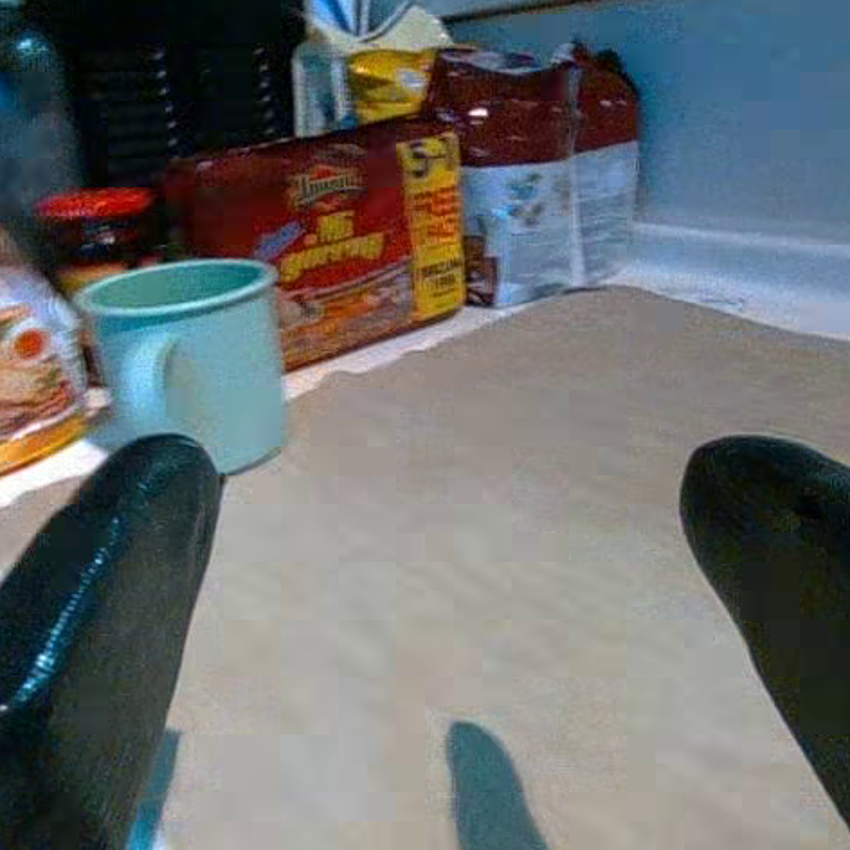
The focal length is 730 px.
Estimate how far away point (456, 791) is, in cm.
17.8
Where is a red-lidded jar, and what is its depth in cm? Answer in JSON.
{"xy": [89, 227], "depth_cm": 39.7}
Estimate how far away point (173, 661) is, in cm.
8.5
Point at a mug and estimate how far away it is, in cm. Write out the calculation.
Position in the image: (189, 362)
Edges: (102, 376), (280, 361)
Size in pixels = √((280 - 102)² + (376 - 361)²) = 179 px
Real size ≈ 7.5 cm
Distance from the camera = focal length · real size / size in pixels = 730 · 7.5 / 179 = 30.6 cm
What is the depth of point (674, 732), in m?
0.189
